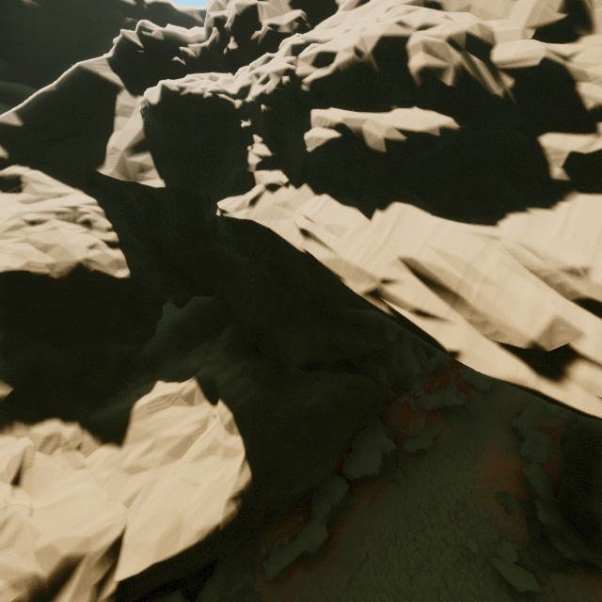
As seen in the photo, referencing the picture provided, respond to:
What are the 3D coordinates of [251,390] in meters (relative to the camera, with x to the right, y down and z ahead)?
(-2.35, 4.28, 14.35)

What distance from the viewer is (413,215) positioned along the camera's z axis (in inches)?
369

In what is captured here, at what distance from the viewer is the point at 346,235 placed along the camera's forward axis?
33.4 ft

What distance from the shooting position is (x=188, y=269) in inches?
744

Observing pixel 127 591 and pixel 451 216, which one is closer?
pixel 451 216

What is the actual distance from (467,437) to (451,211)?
1915 centimetres

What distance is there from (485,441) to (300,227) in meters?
20.8

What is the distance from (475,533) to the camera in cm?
1576

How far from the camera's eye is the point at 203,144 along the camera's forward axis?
54.6 feet

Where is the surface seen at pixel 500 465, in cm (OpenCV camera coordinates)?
(1270, 1043, 1912)

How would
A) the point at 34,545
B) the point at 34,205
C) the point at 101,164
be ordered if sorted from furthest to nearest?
the point at 101,164 → the point at 34,205 → the point at 34,545

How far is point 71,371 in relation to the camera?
12.7 m

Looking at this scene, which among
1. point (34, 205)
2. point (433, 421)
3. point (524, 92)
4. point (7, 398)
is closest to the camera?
point (524, 92)

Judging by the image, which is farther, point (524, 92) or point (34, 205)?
point (34, 205)

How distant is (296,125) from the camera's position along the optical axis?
13383 millimetres

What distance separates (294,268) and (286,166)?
185 inches

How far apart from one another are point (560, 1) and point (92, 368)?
2295 centimetres

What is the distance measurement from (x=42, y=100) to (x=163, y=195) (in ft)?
31.4

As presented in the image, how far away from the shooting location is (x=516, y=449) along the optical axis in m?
20.1

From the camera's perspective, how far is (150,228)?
17812 mm

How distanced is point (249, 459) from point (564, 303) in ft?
39.7

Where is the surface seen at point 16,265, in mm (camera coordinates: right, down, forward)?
(-12008, -1489, 12703)
